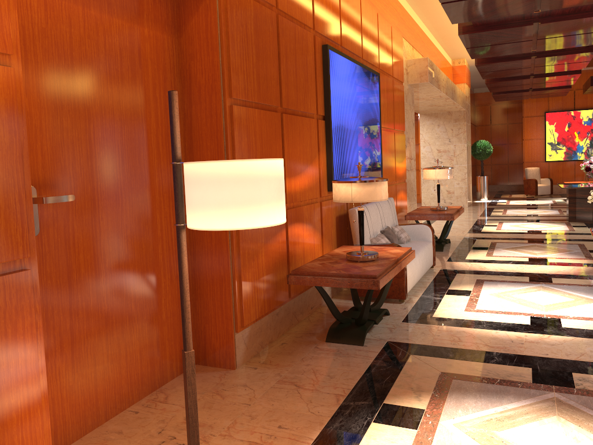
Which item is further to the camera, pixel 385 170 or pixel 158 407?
pixel 385 170

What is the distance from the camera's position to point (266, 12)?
3985 millimetres

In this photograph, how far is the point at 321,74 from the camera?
5040mm

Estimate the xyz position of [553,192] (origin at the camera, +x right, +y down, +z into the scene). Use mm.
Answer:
(9030, -326, 18001)

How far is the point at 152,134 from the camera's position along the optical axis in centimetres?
331

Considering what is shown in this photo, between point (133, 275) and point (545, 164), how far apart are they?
17846 mm

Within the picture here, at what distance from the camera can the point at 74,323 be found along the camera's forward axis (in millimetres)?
2729

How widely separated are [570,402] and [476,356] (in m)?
0.79

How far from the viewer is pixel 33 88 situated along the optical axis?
251 centimetres

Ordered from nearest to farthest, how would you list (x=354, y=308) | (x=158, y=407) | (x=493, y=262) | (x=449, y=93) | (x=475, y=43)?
1. (x=158, y=407)
2. (x=354, y=308)
3. (x=493, y=262)
4. (x=475, y=43)
5. (x=449, y=93)

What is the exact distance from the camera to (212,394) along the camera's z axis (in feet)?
10.5

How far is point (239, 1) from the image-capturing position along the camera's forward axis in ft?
11.8

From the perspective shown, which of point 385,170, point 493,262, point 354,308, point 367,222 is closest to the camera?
point 354,308

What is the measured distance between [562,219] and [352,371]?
30.4 ft

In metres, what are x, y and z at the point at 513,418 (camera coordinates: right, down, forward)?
(1.17, 1.17, 2.77)

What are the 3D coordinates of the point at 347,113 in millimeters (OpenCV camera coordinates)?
(554, -962, 5606)

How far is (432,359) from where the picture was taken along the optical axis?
363cm

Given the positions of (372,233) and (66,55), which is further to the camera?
(372,233)

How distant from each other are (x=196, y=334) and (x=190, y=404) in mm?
2107

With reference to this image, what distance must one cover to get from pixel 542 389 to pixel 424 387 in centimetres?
69

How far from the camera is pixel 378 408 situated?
9.65 feet

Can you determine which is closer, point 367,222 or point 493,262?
point 367,222

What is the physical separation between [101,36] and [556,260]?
6.24 m
